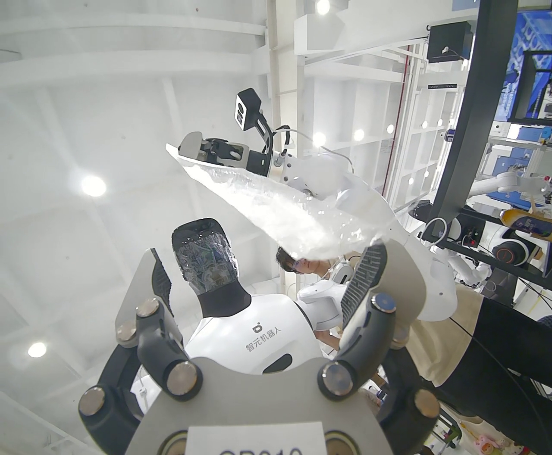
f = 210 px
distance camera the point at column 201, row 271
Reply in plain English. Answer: I'd estimate 53.3 cm.
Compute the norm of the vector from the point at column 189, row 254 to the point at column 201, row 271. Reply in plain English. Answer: I get 5.4 cm.
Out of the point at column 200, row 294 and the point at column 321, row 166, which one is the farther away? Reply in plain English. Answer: The point at column 200, row 294 is farther.
